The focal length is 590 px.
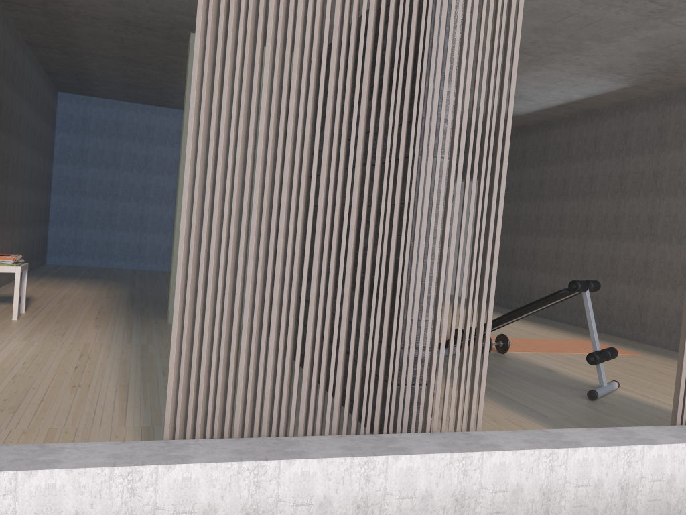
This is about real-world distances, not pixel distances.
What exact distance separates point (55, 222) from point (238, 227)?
8908mm

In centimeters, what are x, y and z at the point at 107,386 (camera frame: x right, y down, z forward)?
(-125, 68, 315)

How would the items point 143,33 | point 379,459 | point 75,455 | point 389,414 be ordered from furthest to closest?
point 143,33 > point 389,414 > point 379,459 > point 75,455

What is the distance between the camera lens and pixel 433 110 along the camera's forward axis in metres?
2.00

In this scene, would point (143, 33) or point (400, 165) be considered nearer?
point (400, 165)

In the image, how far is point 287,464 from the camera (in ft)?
5.56

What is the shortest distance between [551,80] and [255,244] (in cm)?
558

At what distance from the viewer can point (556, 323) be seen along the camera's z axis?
773cm

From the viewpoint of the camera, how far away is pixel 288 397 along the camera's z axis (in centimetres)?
193

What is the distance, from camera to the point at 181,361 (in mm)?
1786

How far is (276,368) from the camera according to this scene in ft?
6.31

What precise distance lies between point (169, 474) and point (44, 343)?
9.40 feet

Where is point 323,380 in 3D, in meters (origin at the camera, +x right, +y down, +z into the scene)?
(-0.06, 0.40, 1.93)

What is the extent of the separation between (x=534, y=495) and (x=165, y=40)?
5.82 meters

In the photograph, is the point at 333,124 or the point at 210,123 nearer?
the point at 210,123

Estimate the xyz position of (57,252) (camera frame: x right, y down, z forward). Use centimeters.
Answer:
(-464, -8, 965)

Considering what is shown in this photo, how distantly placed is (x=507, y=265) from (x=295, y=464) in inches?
311

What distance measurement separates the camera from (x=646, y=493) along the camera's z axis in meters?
2.14

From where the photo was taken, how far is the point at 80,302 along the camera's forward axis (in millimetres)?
5951

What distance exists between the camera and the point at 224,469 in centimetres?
164

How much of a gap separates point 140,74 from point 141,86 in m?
0.76

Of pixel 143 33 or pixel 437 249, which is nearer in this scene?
pixel 437 249

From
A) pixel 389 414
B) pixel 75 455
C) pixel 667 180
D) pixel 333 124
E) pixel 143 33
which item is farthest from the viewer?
pixel 667 180
